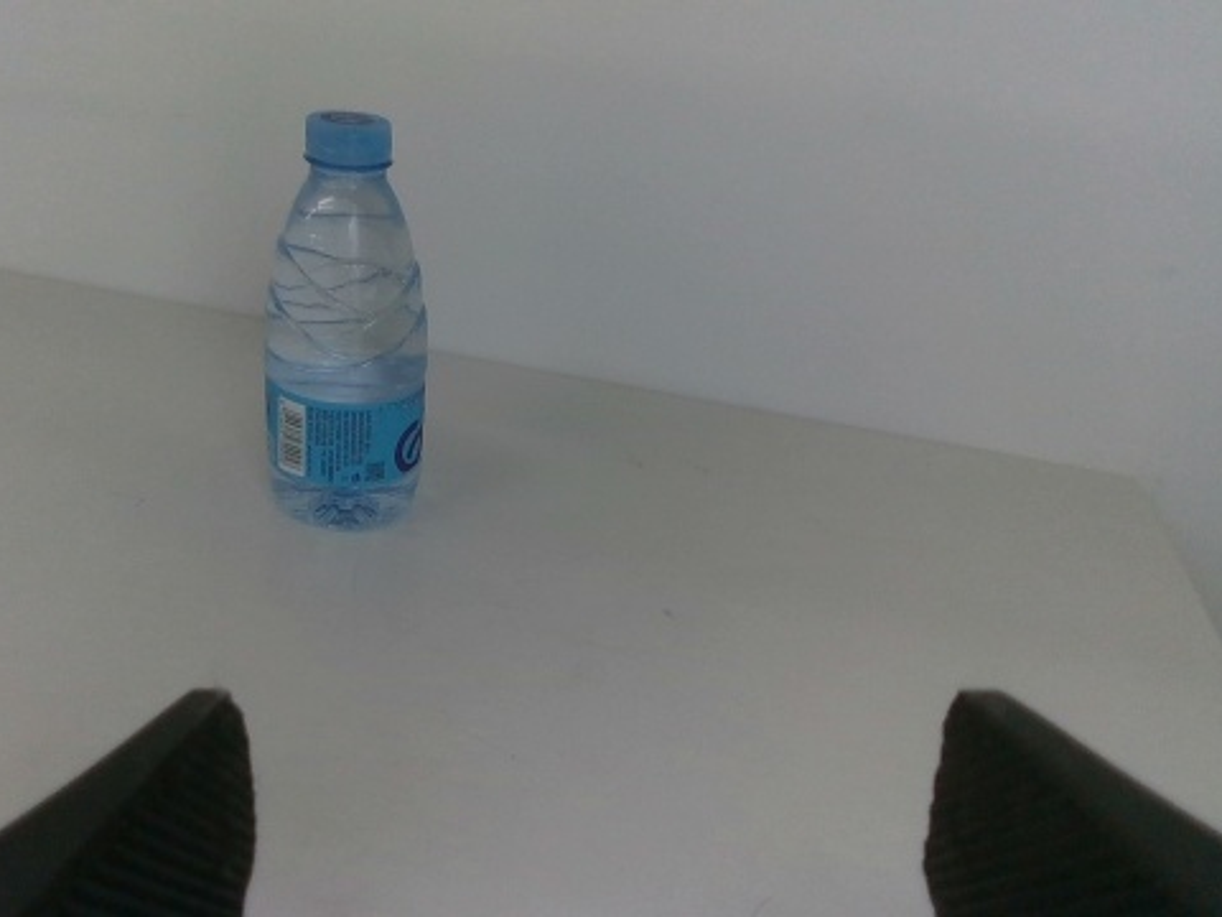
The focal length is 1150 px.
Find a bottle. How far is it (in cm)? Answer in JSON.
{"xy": [344, 352], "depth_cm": 44.3}
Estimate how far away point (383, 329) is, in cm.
44.5
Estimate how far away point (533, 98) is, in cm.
60.1
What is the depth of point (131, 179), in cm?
66.9
